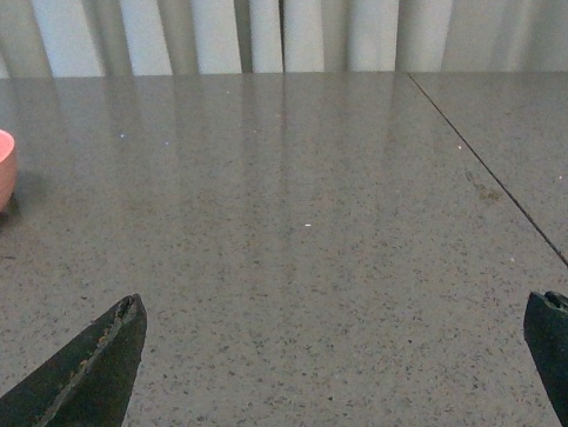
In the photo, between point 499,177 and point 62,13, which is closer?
point 499,177

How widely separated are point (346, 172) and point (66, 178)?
0.841ft

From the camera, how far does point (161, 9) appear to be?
2.242ft

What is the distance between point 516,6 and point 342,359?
2.194 feet

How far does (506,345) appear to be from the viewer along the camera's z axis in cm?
24.9

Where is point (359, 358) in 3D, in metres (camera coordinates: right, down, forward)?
(0.039, 0.074, 0.243)

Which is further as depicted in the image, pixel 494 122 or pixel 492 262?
pixel 494 122

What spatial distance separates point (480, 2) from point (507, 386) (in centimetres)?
63.3

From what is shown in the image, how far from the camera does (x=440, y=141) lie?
48.2 cm

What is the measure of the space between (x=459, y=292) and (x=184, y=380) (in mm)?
168

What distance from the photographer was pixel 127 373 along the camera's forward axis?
91 millimetres

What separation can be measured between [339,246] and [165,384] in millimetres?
149

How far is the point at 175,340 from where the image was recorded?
0.839 ft

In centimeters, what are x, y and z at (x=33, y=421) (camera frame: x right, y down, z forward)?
(-3.5, 2.9, 6.5)

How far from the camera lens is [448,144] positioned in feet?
1.572

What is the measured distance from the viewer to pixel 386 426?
210mm

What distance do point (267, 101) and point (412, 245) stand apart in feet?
1.109

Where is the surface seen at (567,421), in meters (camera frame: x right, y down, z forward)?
(0.054, 0.040, 0.089)

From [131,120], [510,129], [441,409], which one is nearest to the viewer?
[441,409]

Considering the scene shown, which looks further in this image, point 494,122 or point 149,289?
point 494,122

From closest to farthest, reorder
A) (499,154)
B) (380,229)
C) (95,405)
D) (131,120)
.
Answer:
(95,405) → (380,229) → (499,154) → (131,120)

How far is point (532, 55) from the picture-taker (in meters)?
0.729

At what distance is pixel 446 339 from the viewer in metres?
0.253
